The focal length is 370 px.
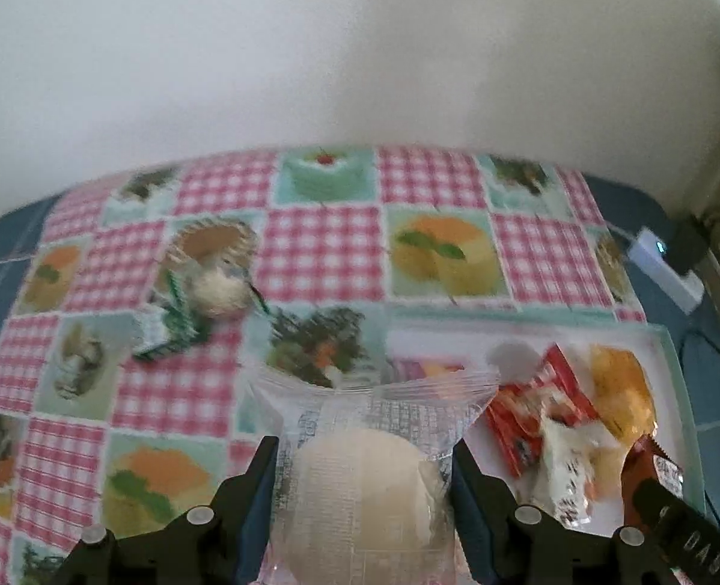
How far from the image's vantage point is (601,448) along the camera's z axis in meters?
0.22

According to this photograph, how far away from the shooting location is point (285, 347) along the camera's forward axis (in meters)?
0.30

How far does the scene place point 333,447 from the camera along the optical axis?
93 mm

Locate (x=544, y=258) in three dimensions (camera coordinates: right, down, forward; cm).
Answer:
(19.8, -4.2, 36.3)

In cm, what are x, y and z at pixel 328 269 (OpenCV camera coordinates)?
(-3.0, -2.2, 35.0)

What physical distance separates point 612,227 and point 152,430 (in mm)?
559

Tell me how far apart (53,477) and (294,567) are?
0.32m

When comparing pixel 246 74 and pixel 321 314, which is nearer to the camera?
pixel 321 314

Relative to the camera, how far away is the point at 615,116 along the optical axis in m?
0.39

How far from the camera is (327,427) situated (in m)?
0.10

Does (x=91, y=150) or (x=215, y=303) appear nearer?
(x=215, y=303)

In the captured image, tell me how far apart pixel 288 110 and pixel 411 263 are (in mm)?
264

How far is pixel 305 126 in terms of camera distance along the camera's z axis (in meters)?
0.45

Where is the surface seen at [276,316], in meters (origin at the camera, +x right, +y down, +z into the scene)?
(-0.073, 0.020, 0.320)

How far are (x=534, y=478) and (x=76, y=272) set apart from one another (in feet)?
1.75

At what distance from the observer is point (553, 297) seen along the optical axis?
332 mm

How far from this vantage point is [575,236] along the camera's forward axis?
384mm

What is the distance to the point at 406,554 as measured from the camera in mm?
76

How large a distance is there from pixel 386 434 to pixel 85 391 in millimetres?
330

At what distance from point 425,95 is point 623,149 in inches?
12.29

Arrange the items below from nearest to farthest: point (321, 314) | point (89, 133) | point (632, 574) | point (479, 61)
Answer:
point (632, 574)
point (321, 314)
point (479, 61)
point (89, 133)

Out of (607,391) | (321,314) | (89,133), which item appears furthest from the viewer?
(89,133)

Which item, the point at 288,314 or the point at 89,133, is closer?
the point at 288,314
